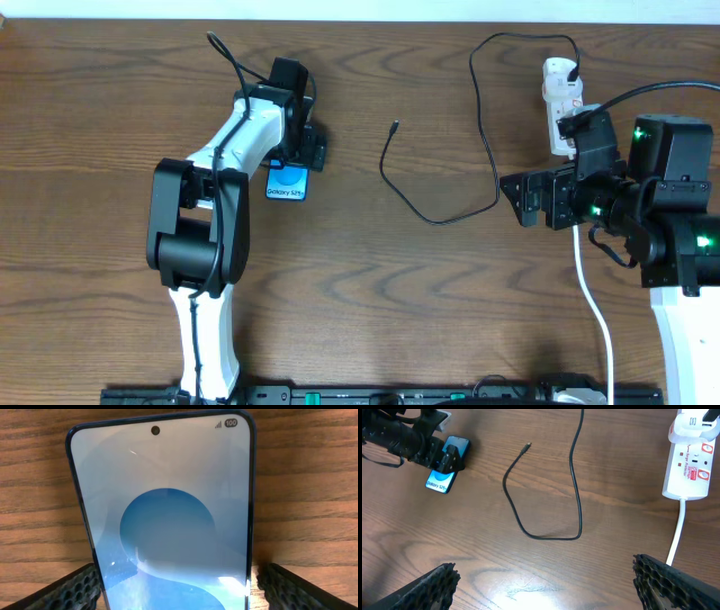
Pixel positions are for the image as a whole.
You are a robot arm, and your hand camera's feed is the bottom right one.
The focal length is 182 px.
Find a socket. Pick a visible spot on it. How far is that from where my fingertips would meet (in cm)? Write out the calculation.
Where the fingertips would meet: pixel (538, 575), depth ≈ 9.5 cm
Socket: pixel (690, 465), depth ≈ 32.7 cm
Ahead = object depth - fingertip depth = 32.7 - 9.5 = 23.2 cm
Right of the fingertips ≈ 27.4 cm
Down from the fingertips ≈ -11.4 cm
Straight-line distance = √(ahead² + right² + down²) = √(23.2² + 27.4² + (-11.4)²) = 37.7 cm
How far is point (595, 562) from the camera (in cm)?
34.6
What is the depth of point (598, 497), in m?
0.375
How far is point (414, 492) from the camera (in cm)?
48.1
